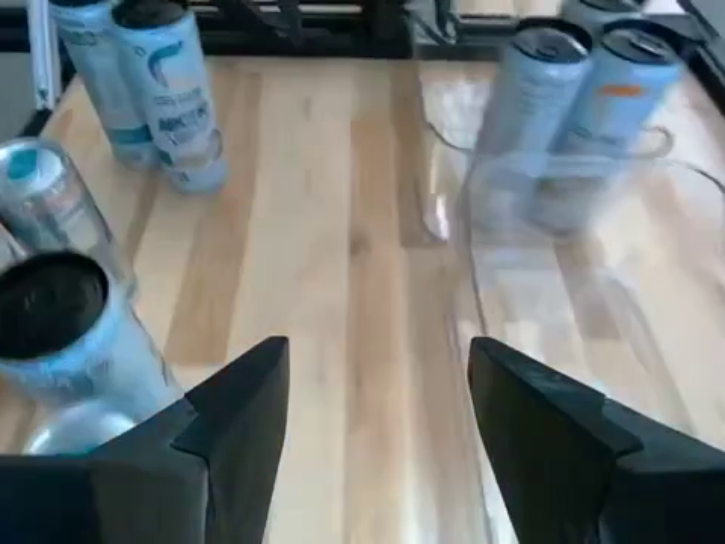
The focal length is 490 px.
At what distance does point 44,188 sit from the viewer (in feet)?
0.86

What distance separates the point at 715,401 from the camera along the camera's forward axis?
0.35 meters

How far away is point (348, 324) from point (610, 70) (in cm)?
24.4

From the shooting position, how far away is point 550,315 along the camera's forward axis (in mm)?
389

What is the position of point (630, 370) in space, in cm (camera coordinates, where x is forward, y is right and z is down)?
(36.4, 19.3, 7.1)

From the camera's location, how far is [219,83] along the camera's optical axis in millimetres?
552

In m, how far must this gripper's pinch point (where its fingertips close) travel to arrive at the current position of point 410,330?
0.27

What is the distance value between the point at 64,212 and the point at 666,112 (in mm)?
592

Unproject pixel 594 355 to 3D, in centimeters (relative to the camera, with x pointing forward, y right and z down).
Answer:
(37.0, 16.9, 6.2)

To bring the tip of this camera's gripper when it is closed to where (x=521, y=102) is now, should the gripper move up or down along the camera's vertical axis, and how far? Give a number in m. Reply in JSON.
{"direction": "up", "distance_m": 0.132}

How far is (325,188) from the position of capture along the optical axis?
46.1 cm

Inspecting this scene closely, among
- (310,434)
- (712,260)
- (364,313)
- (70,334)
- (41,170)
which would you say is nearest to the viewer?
(70,334)

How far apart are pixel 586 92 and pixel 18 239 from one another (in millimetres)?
373

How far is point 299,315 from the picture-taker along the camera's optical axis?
0.38 m

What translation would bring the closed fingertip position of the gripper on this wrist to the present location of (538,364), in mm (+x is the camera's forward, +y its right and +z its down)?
(-18, 28, -3)

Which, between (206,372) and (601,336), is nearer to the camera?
(206,372)

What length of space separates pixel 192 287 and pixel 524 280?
0.27 m

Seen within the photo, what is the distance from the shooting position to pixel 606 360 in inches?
14.50

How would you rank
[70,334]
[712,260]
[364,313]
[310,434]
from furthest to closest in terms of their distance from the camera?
[712,260]
[364,313]
[310,434]
[70,334]

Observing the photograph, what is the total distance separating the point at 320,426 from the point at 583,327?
21.3cm

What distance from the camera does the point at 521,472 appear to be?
3.40 inches

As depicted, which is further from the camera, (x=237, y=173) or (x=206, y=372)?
(x=237, y=173)

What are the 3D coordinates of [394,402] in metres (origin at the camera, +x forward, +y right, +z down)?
(0.339, 0.022, 0.090)

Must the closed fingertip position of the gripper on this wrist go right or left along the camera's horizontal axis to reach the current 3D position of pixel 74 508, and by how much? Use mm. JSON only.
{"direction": "left", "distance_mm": 25}

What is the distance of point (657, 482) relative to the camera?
5.6 centimetres

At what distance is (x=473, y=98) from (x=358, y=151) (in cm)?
15.7

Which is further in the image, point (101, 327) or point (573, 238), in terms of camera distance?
point (573, 238)
